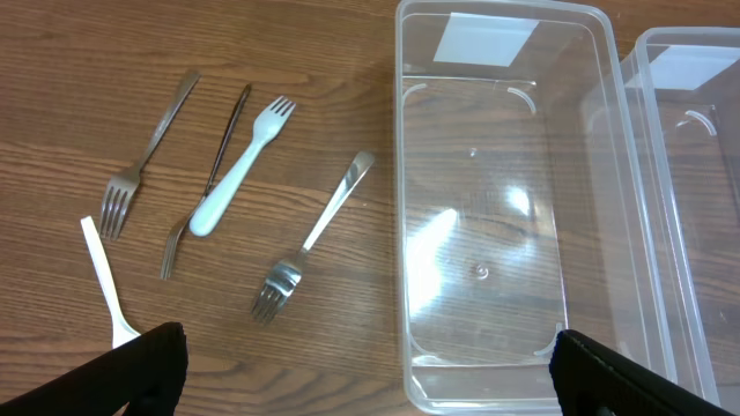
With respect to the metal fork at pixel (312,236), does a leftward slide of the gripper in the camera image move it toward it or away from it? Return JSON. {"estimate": "toward it"}
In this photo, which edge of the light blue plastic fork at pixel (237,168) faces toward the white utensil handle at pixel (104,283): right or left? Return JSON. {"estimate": "left"}
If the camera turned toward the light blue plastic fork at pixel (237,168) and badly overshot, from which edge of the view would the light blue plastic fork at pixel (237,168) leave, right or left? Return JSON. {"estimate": "right"}
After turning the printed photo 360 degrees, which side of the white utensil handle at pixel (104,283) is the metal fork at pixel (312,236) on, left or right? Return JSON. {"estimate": "right"}
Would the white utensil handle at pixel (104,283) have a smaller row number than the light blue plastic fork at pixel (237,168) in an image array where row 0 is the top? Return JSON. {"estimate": "no"}
